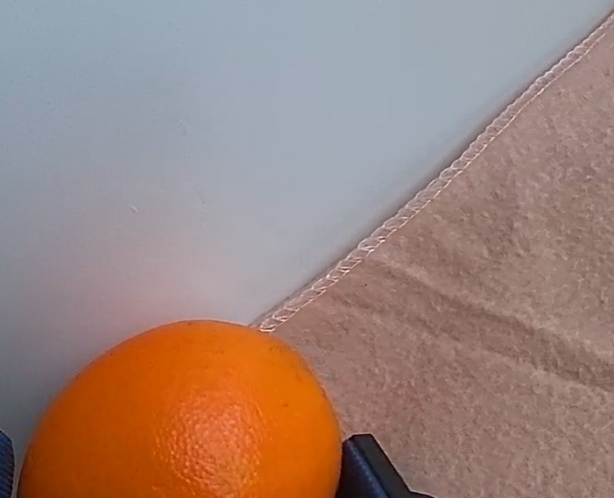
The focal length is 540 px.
Of the surface at (364, 111) and the surface at (134, 415), which lies nearer to the camera? Reply in plain English.
The surface at (134, 415) is in front.
What distance separates the surface at (589, 398) from the camera? No need to be exact. Reply in plain English.
Somewhere near 97 millimeters.
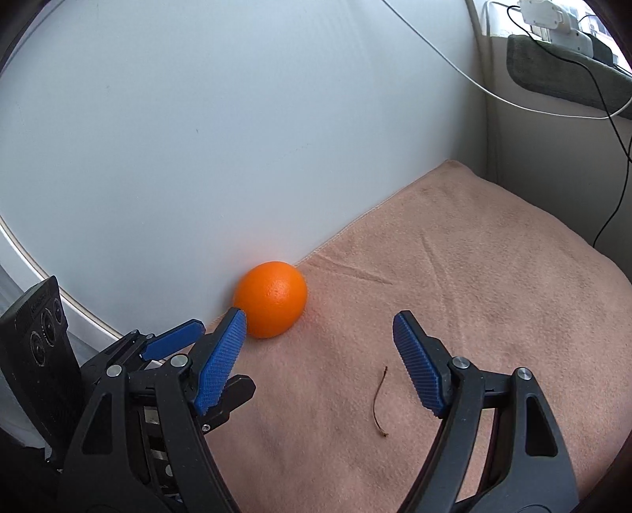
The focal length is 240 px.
Of the surface at (414, 111) and the surface at (321, 132), which lies nearer to the camera? Reply in plain English.
The surface at (321, 132) is in front.
What distance separates the surface at (347, 329) from the camera? No need to be exact. Reply in plain English.
Somewhere near 203 millimeters.
